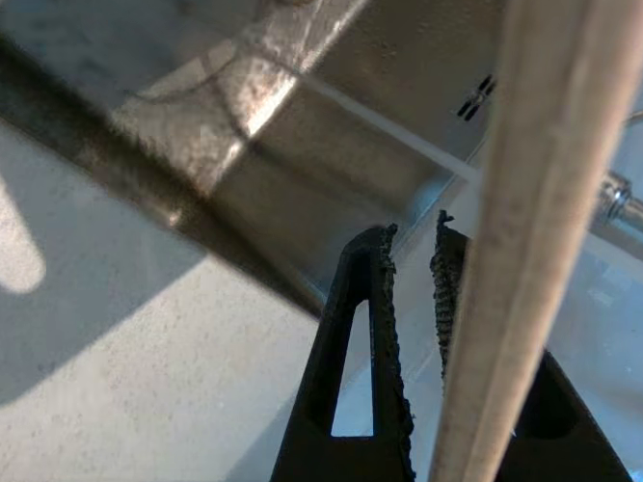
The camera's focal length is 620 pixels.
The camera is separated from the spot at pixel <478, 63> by 589 millimeters.
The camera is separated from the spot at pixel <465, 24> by 604 millimeters.
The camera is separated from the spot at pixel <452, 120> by 578 millimeters.
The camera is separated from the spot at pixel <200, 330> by 372 millimeters.
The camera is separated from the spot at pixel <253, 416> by 489 millimeters.
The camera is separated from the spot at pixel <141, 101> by 517 millimeters.
